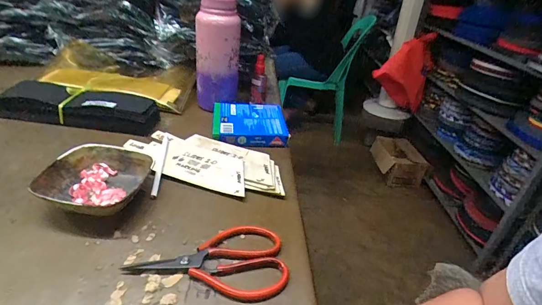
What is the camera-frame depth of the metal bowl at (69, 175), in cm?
44.7
